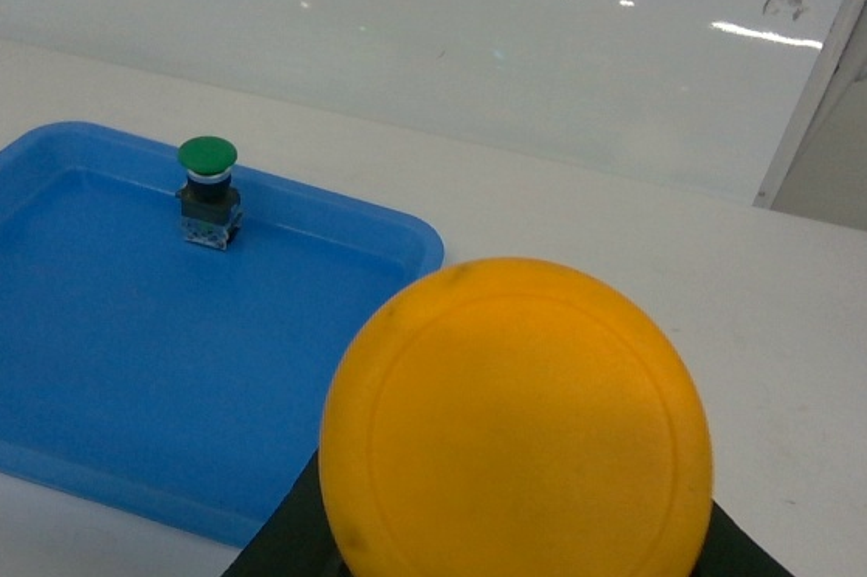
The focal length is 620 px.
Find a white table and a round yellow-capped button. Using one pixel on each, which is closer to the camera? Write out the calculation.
White table: pixel (785, 323), depth ≈ 50.2 cm
Round yellow-capped button: pixel (518, 427), depth ≈ 6.4 cm
Comparison: 6.4 < 50.2
Closer: round yellow-capped button
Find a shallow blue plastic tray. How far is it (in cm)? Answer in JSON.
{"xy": [69, 340], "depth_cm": 36.3}
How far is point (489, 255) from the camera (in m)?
0.509
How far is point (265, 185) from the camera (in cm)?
45.6
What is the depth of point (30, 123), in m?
0.515
